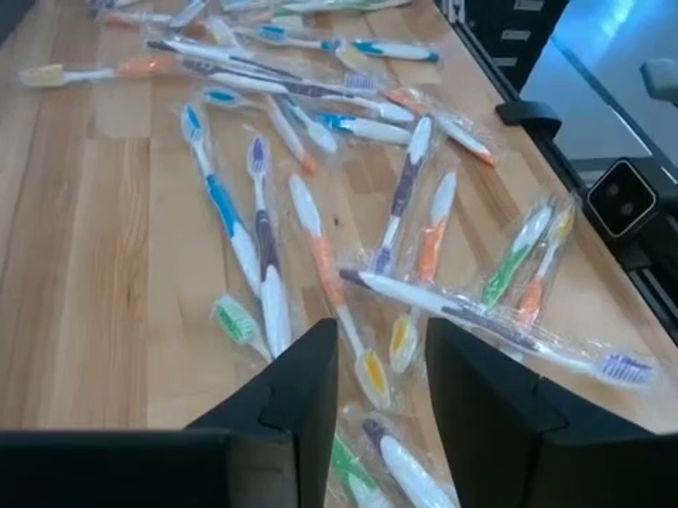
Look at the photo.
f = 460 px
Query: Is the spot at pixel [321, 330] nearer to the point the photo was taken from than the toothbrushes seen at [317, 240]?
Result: yes
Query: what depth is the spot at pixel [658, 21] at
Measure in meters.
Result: Approximately 2.698 meters.
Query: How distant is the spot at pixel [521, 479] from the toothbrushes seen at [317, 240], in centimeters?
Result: It's about 23.8 centimeters.
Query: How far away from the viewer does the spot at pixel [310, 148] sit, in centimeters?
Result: It's roughly 35.0 centimeters from the lens.
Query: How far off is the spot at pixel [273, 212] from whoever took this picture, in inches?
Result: 12.0 inches, roughly.
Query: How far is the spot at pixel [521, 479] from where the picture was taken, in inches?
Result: I'd say 2.4 inches.
